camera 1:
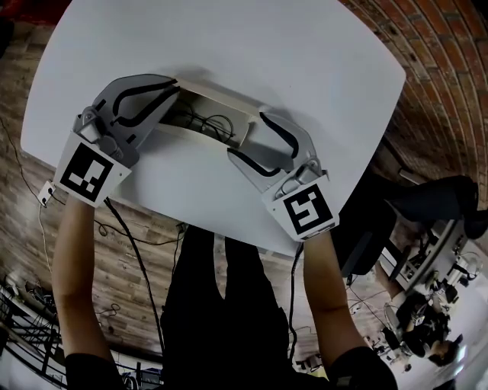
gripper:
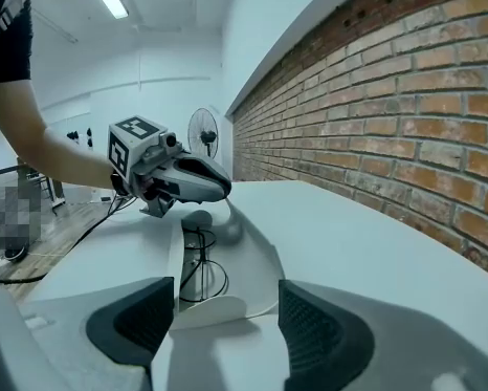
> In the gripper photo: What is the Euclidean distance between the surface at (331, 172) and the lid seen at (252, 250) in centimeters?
62.3
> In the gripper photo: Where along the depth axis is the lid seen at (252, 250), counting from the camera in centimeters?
21.9
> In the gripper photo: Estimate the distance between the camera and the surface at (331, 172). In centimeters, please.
67.5
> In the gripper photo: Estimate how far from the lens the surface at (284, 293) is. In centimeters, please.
7.8
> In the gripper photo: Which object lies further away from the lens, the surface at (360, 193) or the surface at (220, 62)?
surface at (220, 62)
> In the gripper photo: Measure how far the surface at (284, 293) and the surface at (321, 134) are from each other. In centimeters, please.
82.7
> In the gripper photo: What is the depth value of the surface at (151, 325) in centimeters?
5.5
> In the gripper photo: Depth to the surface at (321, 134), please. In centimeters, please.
73.0
